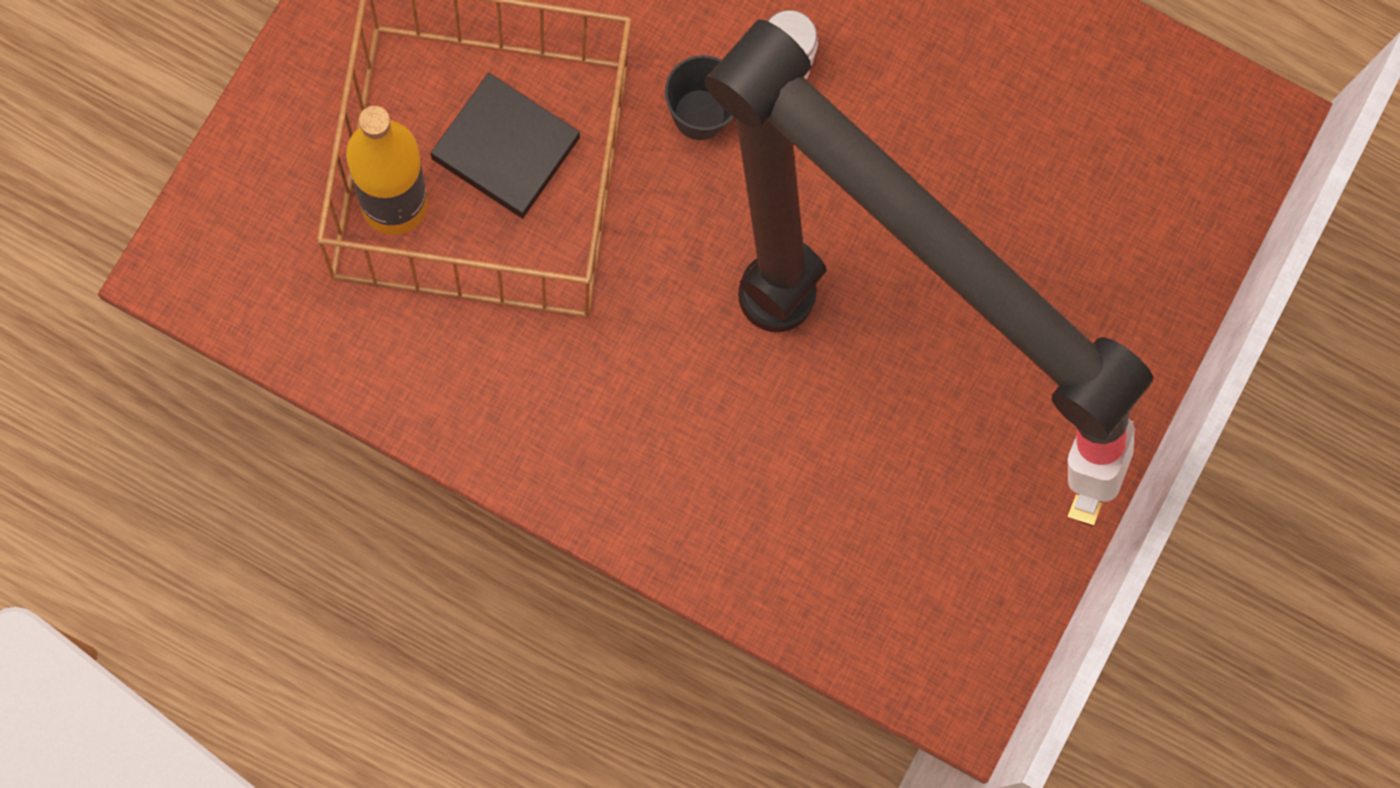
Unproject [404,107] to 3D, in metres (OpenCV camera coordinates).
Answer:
(-0.338, -0.328, 2.759)

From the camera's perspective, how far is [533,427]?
8.835 feet

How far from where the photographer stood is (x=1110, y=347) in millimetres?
2247

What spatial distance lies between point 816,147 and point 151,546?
1.63m

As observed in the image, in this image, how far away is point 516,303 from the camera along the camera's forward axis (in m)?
2.71

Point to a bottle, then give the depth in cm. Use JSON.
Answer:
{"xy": [387, 173], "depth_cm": 252.8}

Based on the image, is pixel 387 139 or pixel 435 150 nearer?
pixel 387 139

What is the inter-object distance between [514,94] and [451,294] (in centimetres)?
24.1

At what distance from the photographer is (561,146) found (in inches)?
107.58

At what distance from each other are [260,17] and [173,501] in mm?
742

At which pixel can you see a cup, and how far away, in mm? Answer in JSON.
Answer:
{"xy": [695, 99], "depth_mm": 2777}

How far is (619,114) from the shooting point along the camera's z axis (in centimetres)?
276.4

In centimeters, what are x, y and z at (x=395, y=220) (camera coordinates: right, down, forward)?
(-33.7, -19.2, 267.1)

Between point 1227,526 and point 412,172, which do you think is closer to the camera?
point 412,172

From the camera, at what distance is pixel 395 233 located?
272.2cm

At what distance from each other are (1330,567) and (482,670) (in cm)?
124.9

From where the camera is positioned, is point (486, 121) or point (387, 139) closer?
point (387, 139)

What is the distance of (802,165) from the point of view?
277.2 cm

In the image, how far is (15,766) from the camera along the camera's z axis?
2.93 meters
